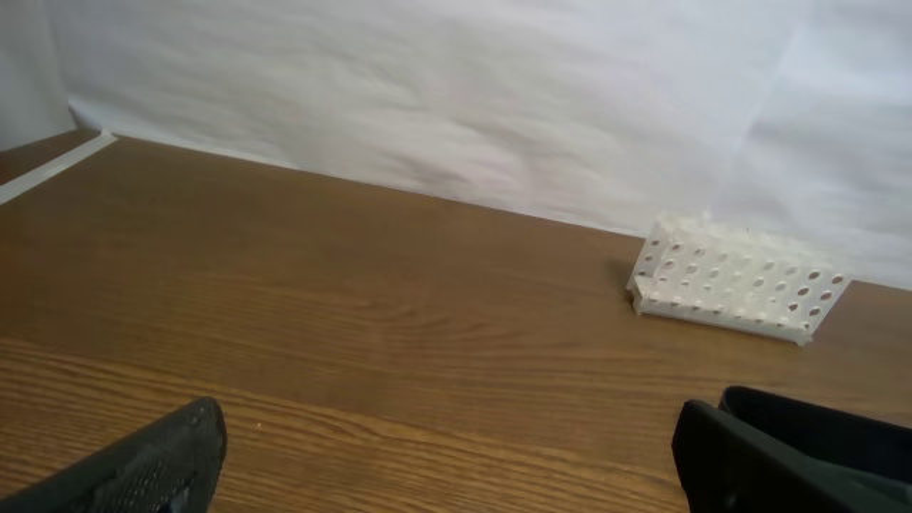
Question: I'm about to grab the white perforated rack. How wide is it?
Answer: I'd put it at 3.9in.

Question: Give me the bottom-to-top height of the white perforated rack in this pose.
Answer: It's 3.5in tall.

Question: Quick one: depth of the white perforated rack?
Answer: It's 17.8in away.

